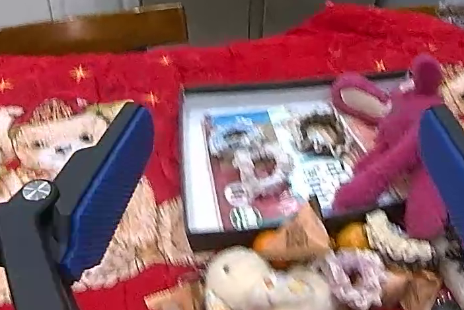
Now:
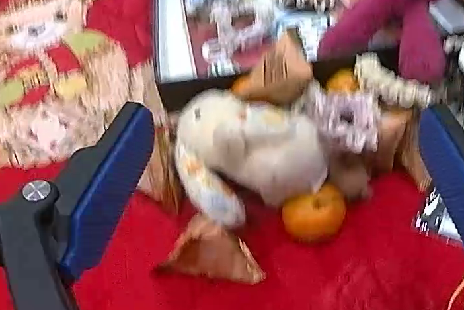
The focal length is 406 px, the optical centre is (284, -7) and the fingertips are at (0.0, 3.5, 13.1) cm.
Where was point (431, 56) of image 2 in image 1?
[434, 216]
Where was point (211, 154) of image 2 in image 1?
[239, 305]
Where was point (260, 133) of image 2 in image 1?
[284, 298]
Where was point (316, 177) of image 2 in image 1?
out of view
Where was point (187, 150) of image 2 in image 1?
[217, 299]
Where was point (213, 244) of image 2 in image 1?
out of view
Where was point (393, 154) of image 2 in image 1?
[394, 302]
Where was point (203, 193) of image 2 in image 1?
out of view
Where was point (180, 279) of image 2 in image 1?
out of view
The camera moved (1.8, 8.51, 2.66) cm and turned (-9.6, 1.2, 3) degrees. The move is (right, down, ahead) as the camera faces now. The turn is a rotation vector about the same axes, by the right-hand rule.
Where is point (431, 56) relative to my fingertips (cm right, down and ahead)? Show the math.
Match in image 1: (434, 216)
Lens distortion: too large to triangulate
Depth by eye ~ 30.0 cm
Right of the camera ~ 11.5 cm
Down from the camera ~ 4.9 cm
From the fingertips = (right, down, depth) - fingertips = (11.5, 4.9, 30.0) - (0.0, 3.5, 13.1) = (11.5, 1.4, 16.9) cm
Between the fingers? no
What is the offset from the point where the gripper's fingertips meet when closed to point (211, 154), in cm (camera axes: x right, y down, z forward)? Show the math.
Match in image 1: (239, 305)
Lens distortion: too large to triangulate
Depth by eye ~ 23.0 cm
Right of the camera ~ -4.4 cm
Down from the camera ~ 9.7 cm
From the fingertips = (right, down, depth) - fingertips = (-4.4, 9.7, 23.0) - (0.0, 3.5, 13.1) = (-4.4, 6.2, 9.9) cm
Between the fingers? no
